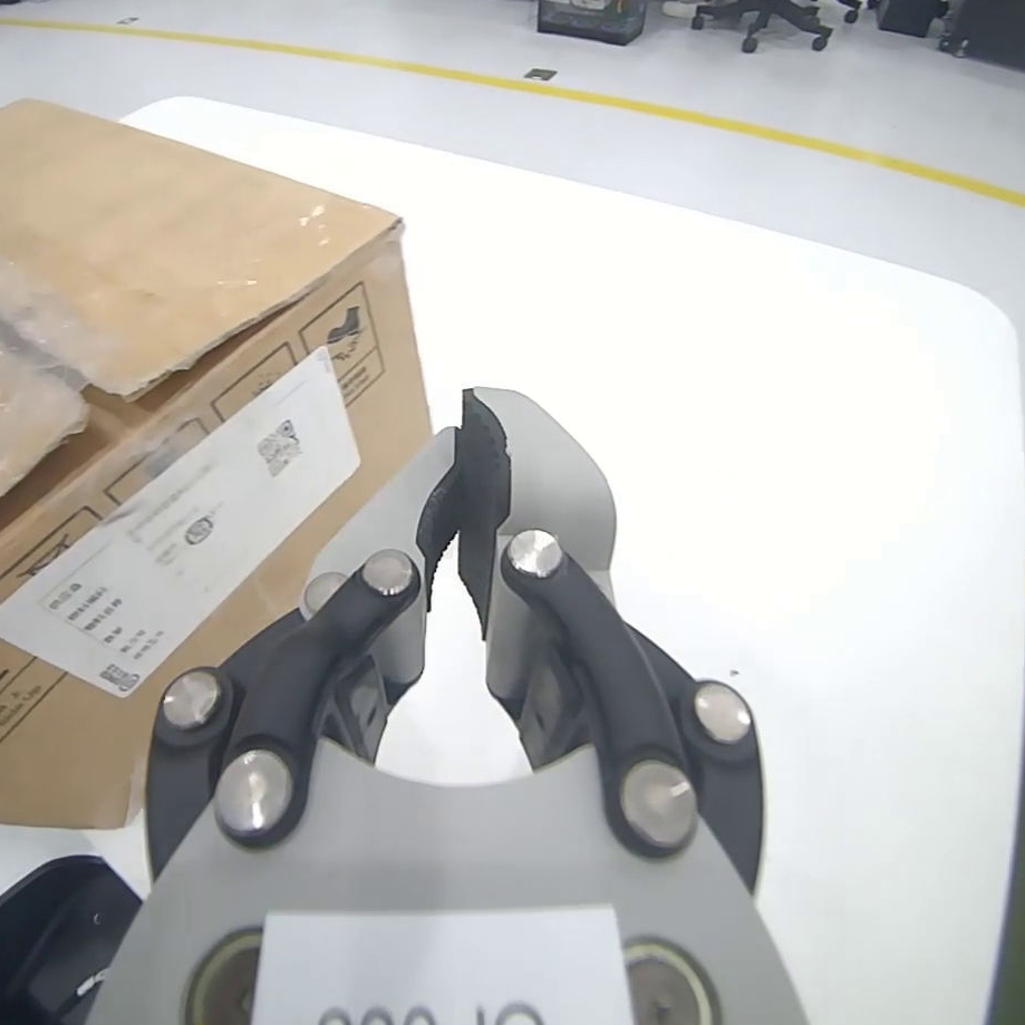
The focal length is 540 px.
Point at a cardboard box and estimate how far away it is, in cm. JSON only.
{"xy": [168, 278], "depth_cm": 18.7}
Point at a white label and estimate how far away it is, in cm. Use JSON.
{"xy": [114, 605], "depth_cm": 17.1}
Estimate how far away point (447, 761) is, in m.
0.24
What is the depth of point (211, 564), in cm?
20.0
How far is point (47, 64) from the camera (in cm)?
274.2
